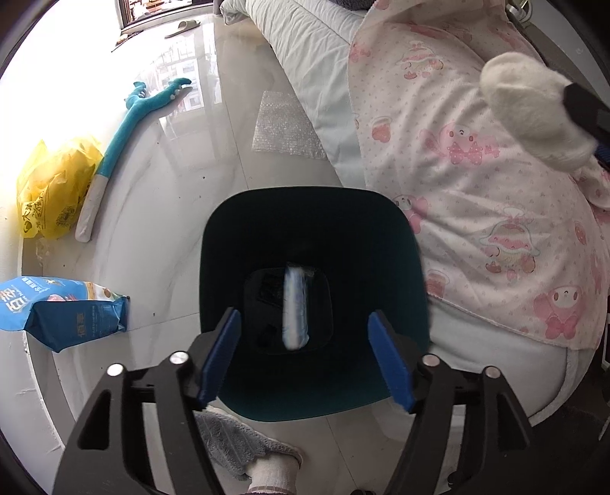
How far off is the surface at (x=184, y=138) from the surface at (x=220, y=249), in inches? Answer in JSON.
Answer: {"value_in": 20.5}
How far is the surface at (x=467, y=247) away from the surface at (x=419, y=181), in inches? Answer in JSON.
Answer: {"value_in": 3.3}
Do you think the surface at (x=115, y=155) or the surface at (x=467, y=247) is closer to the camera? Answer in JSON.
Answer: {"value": "surface at (x=467, y=247)"}
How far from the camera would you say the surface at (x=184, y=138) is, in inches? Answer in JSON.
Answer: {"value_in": 21.6}
